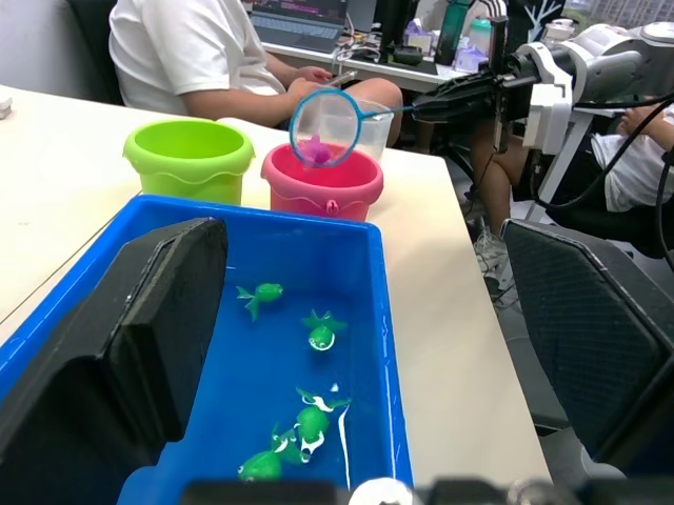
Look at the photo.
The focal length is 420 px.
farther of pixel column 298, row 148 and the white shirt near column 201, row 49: the white shirt near column 201, row 49
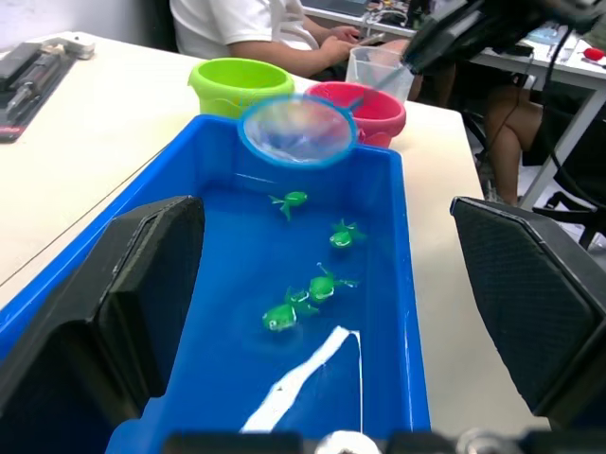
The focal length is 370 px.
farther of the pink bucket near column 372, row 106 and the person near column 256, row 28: the person
